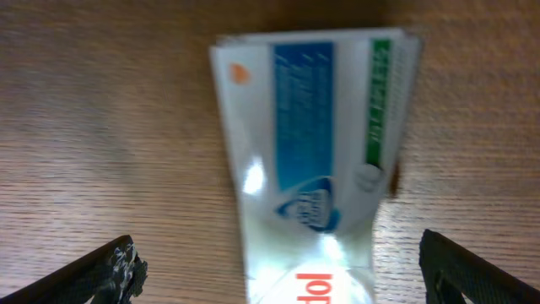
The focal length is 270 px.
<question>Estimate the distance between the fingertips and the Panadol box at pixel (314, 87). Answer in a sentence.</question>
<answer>The Euclidean distance from the gripper fingertips to the Panadol box is 0.060 m.</answer>
